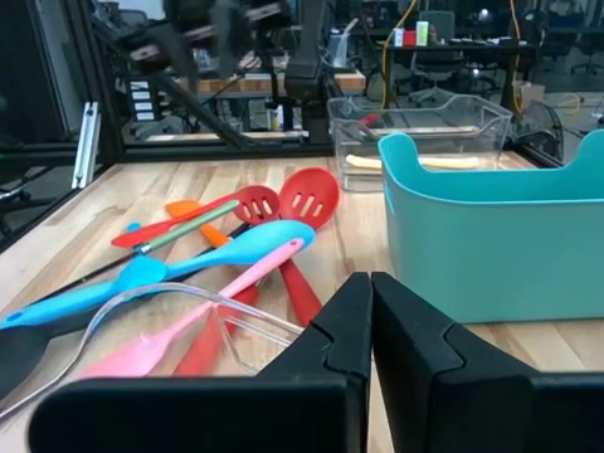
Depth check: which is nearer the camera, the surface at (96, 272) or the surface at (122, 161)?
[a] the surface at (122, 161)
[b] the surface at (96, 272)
b

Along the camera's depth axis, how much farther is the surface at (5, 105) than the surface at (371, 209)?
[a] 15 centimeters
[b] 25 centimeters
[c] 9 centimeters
b

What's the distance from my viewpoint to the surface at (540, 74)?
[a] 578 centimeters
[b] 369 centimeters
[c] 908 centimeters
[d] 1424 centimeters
b

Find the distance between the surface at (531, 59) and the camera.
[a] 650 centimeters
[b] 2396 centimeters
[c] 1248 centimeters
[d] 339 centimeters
d

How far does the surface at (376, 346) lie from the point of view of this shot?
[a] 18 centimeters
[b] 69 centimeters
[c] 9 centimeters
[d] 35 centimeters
c

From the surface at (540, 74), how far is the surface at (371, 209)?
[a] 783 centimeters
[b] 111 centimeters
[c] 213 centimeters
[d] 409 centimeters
d

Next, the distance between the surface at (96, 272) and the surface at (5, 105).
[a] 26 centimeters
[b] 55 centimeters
b

